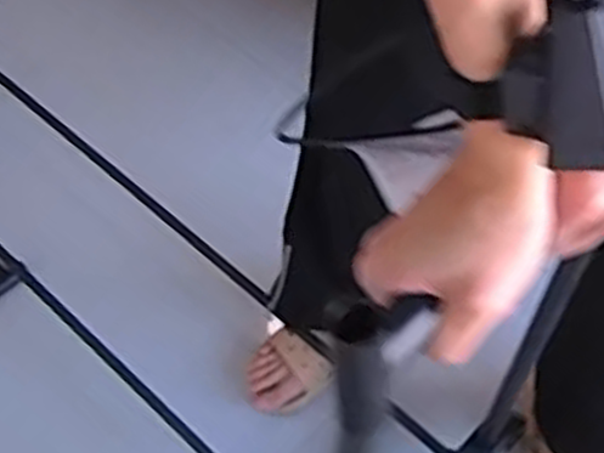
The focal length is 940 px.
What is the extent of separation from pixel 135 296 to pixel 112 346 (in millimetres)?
89

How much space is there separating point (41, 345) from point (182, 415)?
0.768 ft

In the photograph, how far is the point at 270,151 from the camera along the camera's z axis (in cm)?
186.7

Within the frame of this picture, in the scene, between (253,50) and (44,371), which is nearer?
(44,371)

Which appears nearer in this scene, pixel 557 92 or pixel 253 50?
pixel 557 92

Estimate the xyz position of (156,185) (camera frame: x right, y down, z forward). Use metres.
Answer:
(-0.285, -0.081, 1.825)

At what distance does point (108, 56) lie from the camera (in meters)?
1.783

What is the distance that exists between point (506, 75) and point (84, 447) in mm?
1061

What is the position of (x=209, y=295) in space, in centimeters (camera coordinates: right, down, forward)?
(-14.3, 10.6, 144.7)

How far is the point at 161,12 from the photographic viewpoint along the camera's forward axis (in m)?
1.796

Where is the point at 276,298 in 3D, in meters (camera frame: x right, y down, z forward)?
(-0.034, 0.093, 1.236)

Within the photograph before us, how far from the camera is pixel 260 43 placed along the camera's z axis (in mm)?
1862

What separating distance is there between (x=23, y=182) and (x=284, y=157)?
0.551 m

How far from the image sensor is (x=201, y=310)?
143.1 centimetres

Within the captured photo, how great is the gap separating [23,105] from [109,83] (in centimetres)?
23.3

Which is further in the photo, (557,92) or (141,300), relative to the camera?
(141,300)

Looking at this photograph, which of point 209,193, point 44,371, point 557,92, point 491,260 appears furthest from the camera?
point 209,193

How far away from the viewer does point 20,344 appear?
1.365 m

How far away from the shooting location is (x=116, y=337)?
140.8 centimetres

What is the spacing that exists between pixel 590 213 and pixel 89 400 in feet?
3.293

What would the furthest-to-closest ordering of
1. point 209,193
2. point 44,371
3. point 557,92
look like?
point 209,193
point 44,371
point 557,92

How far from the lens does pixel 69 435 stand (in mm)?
1320

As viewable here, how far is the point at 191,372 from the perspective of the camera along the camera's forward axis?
137.7cm
